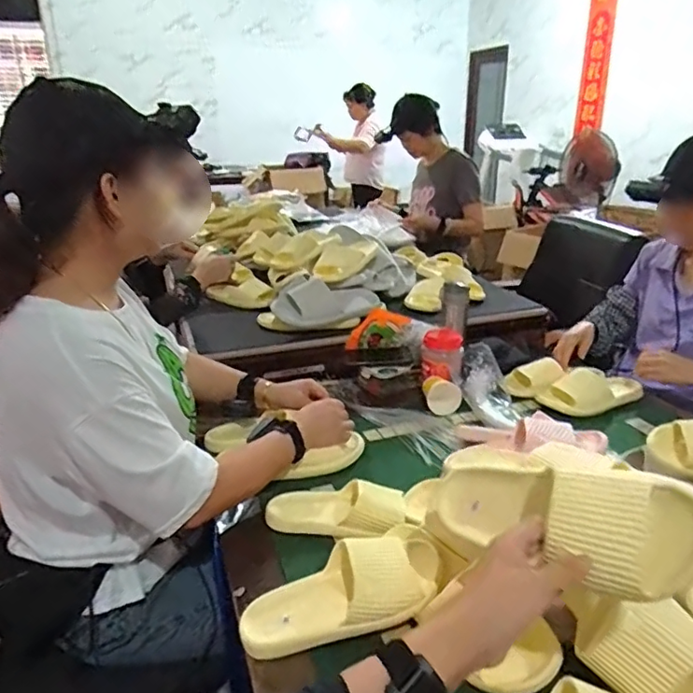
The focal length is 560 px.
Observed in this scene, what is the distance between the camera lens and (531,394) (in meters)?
1.160

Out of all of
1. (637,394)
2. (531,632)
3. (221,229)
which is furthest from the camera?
(221,229)

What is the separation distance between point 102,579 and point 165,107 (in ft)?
2.363

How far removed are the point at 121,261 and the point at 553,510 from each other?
0.646 m

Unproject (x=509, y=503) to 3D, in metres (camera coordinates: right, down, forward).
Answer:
(0.162, 0.156, 0.552)

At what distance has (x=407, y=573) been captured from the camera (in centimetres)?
64.7

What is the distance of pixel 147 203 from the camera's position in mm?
811

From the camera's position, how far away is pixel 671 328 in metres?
1.232

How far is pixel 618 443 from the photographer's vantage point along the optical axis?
3.388 ft

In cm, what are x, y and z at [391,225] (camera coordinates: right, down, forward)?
(17.2, -45.9, 210.8)

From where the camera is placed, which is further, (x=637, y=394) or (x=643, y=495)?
(x=637, y=394)

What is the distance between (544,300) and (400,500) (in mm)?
1249

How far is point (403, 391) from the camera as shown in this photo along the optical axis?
122.6 centimetres

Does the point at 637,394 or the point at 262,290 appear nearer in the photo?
the point at 637,394

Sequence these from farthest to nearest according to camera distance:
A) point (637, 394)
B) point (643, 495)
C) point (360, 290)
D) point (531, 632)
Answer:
1. point (360, 290)
2. point (637, 394)
3. point (531, 632)
4. point (643, 495)

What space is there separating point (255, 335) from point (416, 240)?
1.017 meters

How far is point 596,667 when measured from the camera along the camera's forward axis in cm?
54.3

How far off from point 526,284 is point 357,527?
134.6 centimetres

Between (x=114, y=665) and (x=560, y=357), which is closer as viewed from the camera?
(x=114, y=665)

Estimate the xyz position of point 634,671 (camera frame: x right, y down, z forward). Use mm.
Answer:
(271, 307, 524)

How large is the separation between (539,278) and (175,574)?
4.767ft

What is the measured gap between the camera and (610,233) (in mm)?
1643

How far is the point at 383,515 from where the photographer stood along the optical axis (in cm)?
77.4
